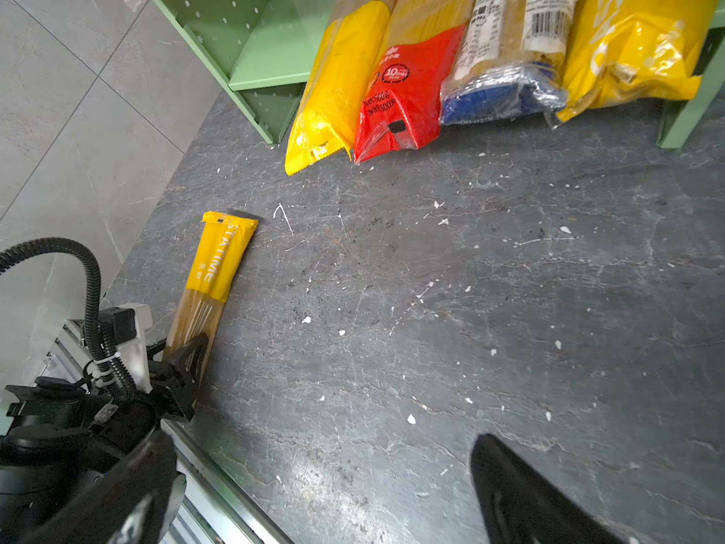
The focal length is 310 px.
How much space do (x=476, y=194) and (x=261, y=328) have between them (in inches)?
12.13

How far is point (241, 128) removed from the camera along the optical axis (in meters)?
0.595

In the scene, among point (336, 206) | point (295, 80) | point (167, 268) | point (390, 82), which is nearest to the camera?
point (390, 82)

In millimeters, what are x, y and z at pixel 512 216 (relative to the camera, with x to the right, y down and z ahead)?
(154, -55, 343)

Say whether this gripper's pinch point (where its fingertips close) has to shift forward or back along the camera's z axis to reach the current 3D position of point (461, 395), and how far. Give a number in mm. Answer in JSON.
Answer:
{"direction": "forward", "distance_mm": 203}

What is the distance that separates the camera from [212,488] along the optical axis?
0.341 metres

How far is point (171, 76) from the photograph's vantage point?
660mm

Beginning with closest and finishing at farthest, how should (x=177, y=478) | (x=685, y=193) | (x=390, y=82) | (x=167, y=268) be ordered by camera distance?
(x=390, y=82) < (x=177, y=478) < (x=685, y=193) < (x=167, y=268)

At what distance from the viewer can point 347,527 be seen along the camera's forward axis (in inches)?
11.25

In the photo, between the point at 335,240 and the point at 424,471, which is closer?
the point at 424,471

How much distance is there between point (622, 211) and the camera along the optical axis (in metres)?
0.311

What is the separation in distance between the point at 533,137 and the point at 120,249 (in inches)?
31.84

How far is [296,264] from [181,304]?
0.171m

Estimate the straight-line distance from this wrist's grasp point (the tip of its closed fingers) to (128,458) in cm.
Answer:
5.2

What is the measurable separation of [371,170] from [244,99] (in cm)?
22.5

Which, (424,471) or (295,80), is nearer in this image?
(424,471)

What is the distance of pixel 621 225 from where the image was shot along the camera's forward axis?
307 mm

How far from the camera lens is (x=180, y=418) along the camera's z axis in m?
0.342

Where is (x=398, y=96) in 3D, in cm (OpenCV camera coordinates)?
(2.4, -12.1, 23.0)

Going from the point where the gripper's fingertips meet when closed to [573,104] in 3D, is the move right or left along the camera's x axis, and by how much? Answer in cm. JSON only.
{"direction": "right", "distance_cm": 14.2}

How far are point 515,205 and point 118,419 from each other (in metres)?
0.466

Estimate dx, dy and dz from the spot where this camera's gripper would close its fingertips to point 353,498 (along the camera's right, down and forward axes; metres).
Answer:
(0.003, 0.153, 0.199)

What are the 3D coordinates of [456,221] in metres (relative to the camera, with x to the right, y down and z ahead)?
(0.103, -0.053, 0.361)

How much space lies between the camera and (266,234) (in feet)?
1.509

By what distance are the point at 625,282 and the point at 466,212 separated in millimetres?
146

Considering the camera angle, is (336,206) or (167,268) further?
(167,268)

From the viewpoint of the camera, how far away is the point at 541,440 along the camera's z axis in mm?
267
